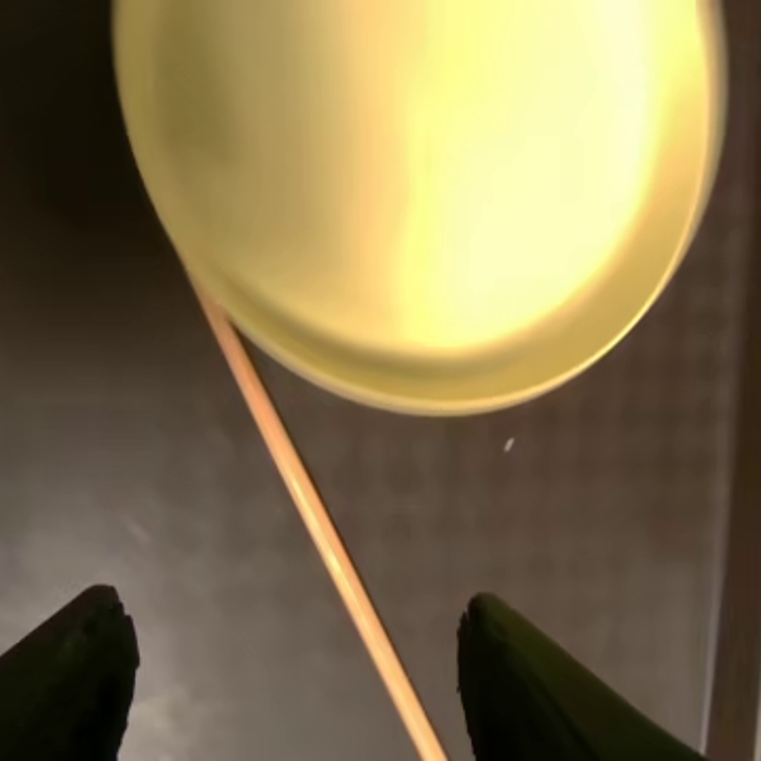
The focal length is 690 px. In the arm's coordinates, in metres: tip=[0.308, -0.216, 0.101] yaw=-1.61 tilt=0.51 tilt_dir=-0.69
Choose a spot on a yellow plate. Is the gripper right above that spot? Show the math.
Yellow plate: at (423, 159)
Where the gripper would land: (170, 477)
Gap right in the image ~ 0.076 m
Gap up in the image ~ 0.096 m
Image right, in the arm's axes = (cos(yaw), sin(yaw)) = (cos(-1.61), sin(-1.61)) = (-0.039, -0.999)
Image up, in the arm's axes = (-sin(yaw), cos(yaw)) = (0.999, -0.039)
Move = gap right * image right + gap up * image up = 0.076 * (-0.039, -0.999) + 0.096 * (0.999, -0.039) = (0.093, -0.080) m
Goal = tip + move = (0.308, -0.216) + (0.093, -0.080) = (0.401, -0.296) m
Distance to move = sqrt(0.093**2 + (-0.080)**2) = 0.123 m
Lined up (within 0.02 m)? 0.123 >= 0.02, so no
